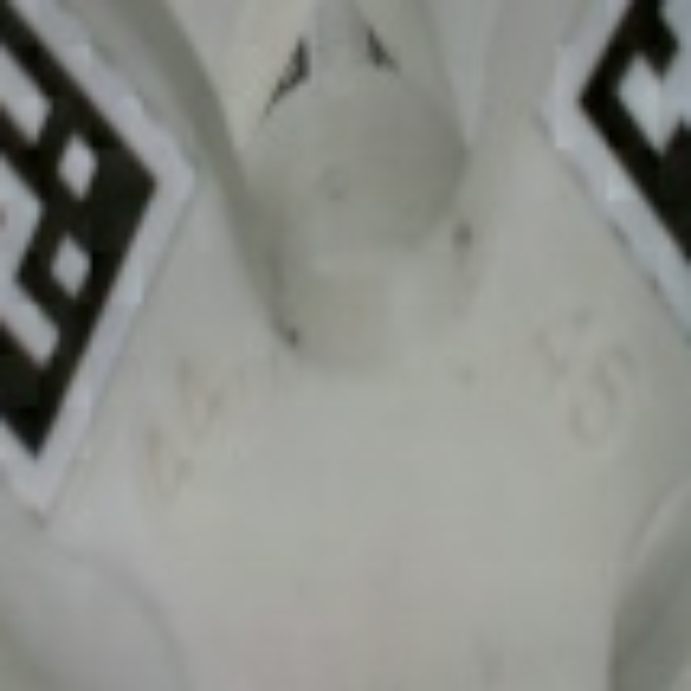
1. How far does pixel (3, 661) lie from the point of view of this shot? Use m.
0.211 m
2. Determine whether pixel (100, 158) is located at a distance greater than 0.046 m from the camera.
yes
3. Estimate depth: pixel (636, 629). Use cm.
22.5 cm
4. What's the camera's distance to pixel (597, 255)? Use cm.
9.0 cm
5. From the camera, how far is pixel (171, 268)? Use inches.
3.5 in
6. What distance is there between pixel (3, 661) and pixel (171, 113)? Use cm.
14.6 cm
